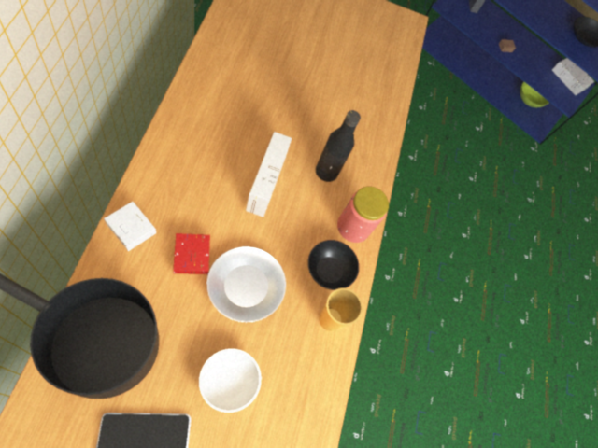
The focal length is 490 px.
Is the camera more than 250 cm away from the jar at pixel (363,214)?
no
Give me the direct distance from point (320,323) to the jar at pixel (363,214).
roughly 25.3 cm
please estimate depth for the bowl at pixel (230,380)
roughly 98.0 cm
Is the plate at pixel (246,284) farther from the camera than point (59,273), or is it the other way around?
point (59,273)
Is point (199,251) nearer to the point the photo was taken from than point (118,447)?
no
What's the length of the vector from the plate at pixel (246,284) to point (136,328)?
roughly 23.2 cm
How far is point (131,221) from where the picture was taken?
roughly 104.9 cm
What's the length of the vector from point (118,447) to point (131,221)?
roughly 43.2 cm
